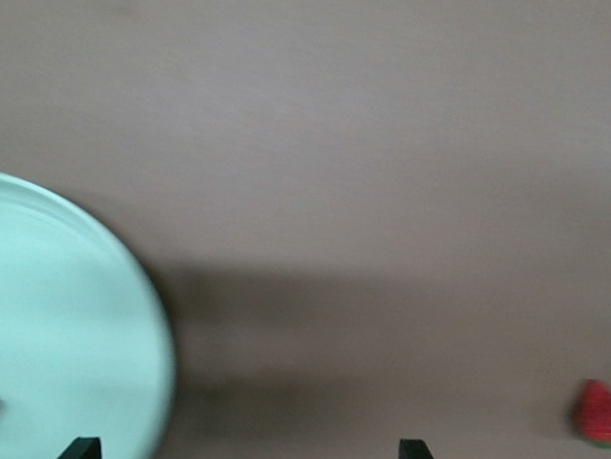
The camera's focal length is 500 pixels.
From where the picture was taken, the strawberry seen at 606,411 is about 0.292 metres away.
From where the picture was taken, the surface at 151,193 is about 0.271 metres away.
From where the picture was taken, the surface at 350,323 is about 0.288 metres away.
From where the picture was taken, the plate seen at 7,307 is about 0.263 metres away.
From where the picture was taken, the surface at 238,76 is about 0.271 metres away.
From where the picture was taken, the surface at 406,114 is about 0.282 metres away.
